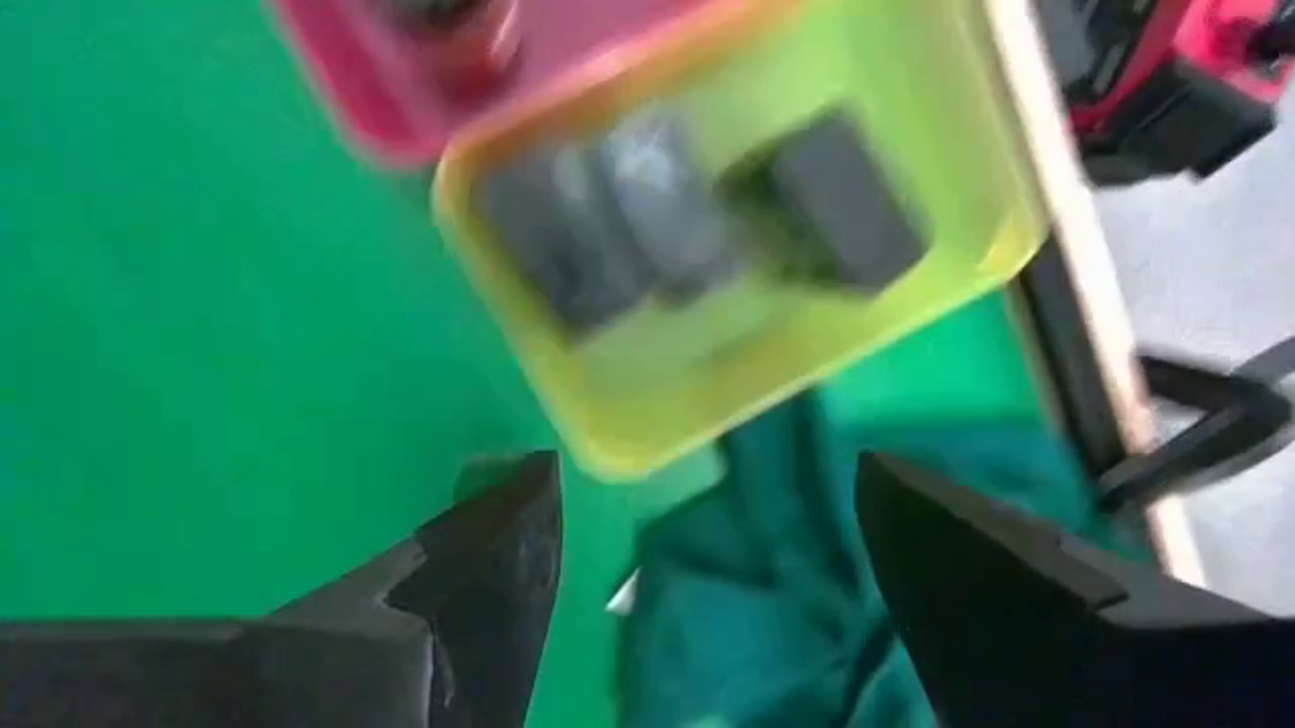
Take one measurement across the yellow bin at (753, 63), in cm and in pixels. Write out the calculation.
Real size ≈ 19.6 cm
Edge pixels: (505, 327), (996, 65)
Size in pixels = √((996 - 505)² + (327 - 65)²) = 557 px
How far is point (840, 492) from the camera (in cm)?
27.4
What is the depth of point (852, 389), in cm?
31.0
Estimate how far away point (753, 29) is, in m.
0.24
